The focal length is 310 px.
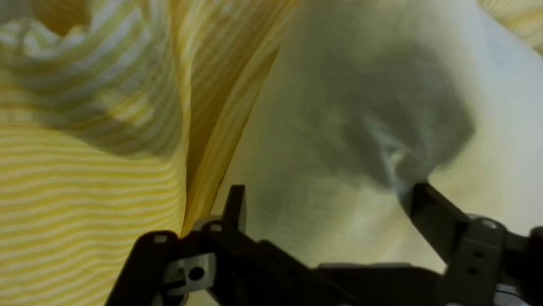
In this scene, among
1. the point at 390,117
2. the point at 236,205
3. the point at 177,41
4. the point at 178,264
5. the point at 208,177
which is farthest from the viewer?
the point at 208,177

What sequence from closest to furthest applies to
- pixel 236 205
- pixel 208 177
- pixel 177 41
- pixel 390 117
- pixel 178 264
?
1. pixel 178 264
2. pixel 236 205
3. pixel 390 117
4. pixel 177 41
5. pixel 208 177

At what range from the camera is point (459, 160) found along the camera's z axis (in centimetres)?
15.9

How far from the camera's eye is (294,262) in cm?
8.8

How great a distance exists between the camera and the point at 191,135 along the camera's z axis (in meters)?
0.252

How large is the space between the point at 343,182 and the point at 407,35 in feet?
0.256

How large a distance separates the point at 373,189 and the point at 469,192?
0.052 m

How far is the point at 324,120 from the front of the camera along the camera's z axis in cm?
16.3

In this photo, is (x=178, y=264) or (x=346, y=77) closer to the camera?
(x=178, y=264)

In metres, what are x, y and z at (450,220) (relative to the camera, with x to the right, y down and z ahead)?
(0.073, 0.027, 0.128)

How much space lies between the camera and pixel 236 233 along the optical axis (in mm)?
110

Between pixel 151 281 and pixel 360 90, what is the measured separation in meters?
0.125

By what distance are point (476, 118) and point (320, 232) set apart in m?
0.095

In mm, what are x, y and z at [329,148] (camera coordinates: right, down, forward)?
(29, -3, 161)

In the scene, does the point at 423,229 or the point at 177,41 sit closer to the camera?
the point at 423,229

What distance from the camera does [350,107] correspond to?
15.9cm

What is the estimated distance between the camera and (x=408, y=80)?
0.153 m

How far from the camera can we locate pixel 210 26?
0.704ft

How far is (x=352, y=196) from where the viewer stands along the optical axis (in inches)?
6.24

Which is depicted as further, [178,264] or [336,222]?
[336,222]

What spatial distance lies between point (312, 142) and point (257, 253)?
8.4cm

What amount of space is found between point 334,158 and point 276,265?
0.085m

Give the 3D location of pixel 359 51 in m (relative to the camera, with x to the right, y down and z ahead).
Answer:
(0.044, -0.052, 0.157)
